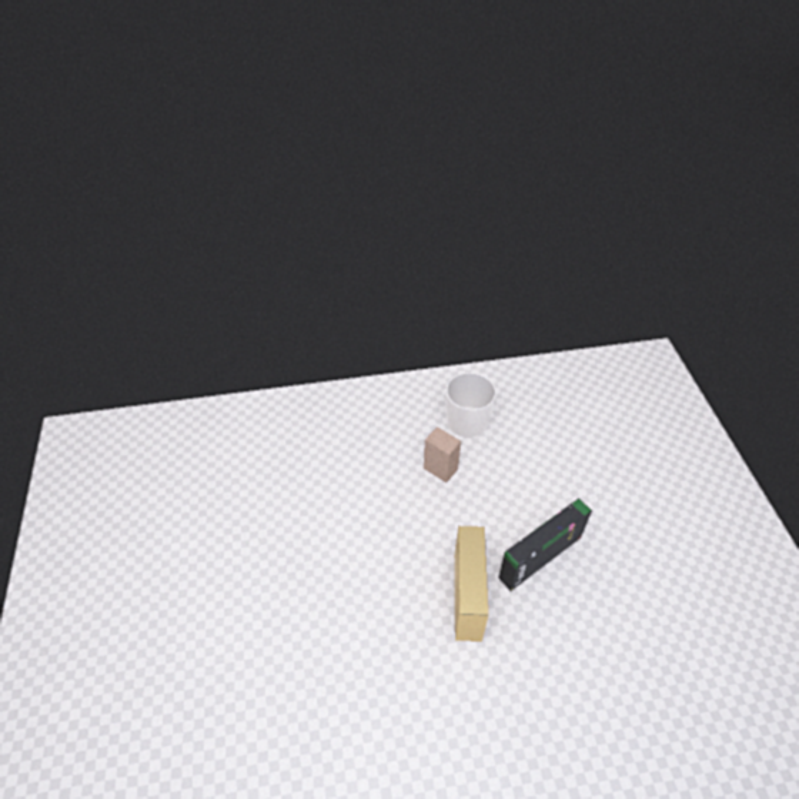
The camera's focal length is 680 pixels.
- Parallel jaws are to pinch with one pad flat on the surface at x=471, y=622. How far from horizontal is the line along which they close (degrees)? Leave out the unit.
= 0
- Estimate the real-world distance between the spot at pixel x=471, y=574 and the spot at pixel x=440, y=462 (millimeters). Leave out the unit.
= 160
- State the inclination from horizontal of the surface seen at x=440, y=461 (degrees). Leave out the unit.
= 90
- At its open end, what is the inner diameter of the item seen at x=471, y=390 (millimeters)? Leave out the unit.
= 58
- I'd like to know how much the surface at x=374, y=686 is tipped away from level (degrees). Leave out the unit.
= 0
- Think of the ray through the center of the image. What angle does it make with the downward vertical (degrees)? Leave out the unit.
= 41
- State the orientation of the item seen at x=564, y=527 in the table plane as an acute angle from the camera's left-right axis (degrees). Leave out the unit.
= 37
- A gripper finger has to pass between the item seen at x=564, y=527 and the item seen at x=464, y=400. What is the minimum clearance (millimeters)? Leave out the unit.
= 153
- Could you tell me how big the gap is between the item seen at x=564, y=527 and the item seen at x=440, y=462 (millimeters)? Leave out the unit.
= 126
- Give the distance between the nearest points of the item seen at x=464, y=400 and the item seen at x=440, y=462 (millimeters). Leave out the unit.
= 38
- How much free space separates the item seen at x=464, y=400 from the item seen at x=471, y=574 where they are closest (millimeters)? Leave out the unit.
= 158
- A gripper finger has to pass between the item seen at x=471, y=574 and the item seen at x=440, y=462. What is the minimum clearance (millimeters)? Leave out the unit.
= 94
